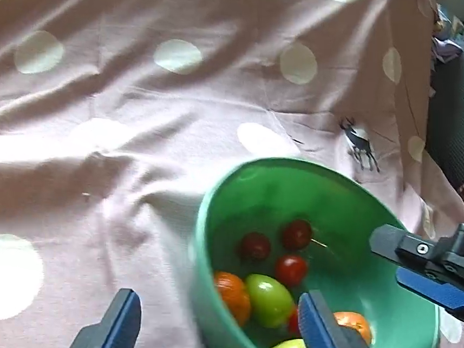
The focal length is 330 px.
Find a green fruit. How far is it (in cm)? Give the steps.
Pixel: (272, 302)
Edges: (264, 275), (278, 327)
Span in the image = √((278 − 264)² + (327 − 275)²) = 54 px
Actual span ≈ 4.1 cm
Distance = focal length × actual span / span in the image = 330 × 4.1 / 54 = 25.1 cm
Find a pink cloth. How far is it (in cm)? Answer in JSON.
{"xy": [70, 84], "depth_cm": 34.0}
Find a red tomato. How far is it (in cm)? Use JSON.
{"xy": [290, 270], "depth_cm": 27.2}
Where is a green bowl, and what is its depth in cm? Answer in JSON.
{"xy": [263, 194], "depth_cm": 29.3}
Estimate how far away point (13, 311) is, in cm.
19.1
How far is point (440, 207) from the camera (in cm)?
54.7
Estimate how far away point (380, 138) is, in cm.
52.7
